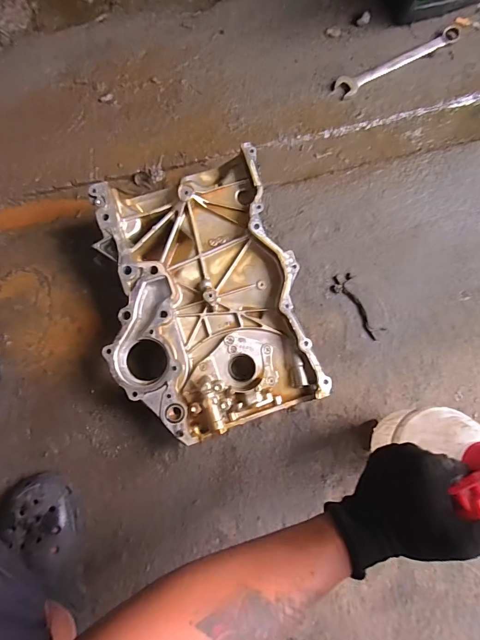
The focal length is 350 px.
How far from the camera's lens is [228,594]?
0.253 m

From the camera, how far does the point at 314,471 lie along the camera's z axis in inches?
20.92

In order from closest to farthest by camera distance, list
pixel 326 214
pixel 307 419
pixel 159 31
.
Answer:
pixel 307 419
pixel 326 214
pixel 159 31

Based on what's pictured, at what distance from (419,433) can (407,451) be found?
0.296ft

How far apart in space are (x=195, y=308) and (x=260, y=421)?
0.650 feet

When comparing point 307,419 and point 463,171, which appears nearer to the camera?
point 307,419

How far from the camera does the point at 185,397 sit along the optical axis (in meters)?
0.510

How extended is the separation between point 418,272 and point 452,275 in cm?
5.6

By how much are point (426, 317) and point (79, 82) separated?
74.4 cm

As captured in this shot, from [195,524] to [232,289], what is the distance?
35.1 centimetres

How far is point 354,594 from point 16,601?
44.7cm

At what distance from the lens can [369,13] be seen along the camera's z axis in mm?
658

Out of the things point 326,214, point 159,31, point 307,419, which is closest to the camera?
point 307,419

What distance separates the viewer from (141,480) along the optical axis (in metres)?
0.530

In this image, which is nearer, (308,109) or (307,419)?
(307,419)

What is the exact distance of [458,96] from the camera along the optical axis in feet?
2.136

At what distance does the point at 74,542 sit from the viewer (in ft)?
1.599

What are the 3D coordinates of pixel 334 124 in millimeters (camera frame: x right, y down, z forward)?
(171, -353, 641)

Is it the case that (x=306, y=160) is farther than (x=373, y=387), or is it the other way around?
(x=306, y=160)

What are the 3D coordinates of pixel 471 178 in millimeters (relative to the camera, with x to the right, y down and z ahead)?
(409, -250, 624)

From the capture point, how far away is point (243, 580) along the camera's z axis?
26.2 centimetres

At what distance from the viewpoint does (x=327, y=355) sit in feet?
1.835

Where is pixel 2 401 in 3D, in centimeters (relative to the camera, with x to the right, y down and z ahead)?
(-37.3, 12.8, 55.6)
